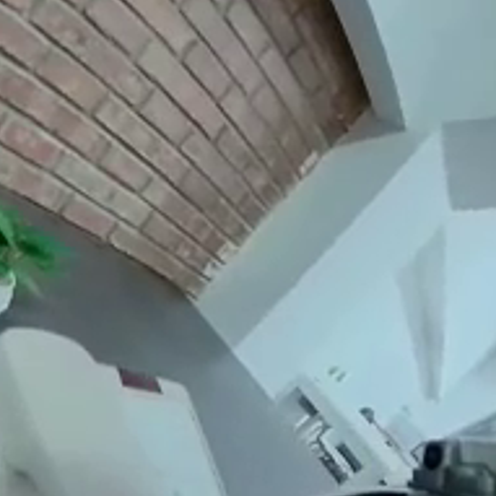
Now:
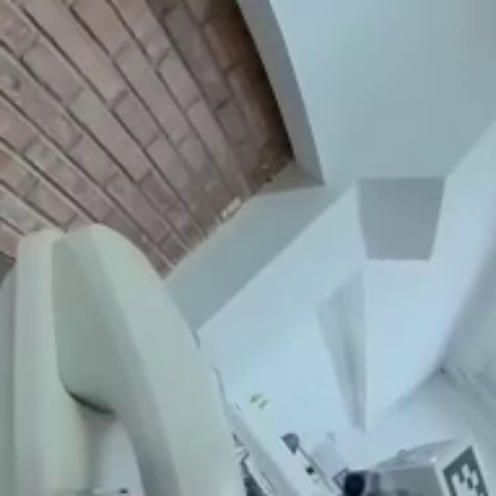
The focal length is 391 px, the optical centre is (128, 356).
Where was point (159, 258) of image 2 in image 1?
[236, 222]
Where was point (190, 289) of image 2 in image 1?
[270, 255]
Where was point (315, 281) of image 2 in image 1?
[401, 237]
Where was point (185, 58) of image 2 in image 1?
[253, 3]
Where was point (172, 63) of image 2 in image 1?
[240, 9]
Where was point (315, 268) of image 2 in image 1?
[401, 223]
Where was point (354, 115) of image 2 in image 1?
[430, 53]
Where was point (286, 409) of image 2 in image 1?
[363, 381]
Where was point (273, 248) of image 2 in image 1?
[359, 201]
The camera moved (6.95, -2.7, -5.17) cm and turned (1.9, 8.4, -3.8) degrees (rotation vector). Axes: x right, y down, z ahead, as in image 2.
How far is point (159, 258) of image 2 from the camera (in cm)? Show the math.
Match in image 1: (236, 222)
Lens distortion: too large to triangulate
Depth by eye ~ 100.9 cm
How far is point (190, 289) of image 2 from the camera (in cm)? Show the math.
Match in image 1: (270, 255)
Lens distortion: too large to triangulate
Depth by eye ~ 102.5 cm
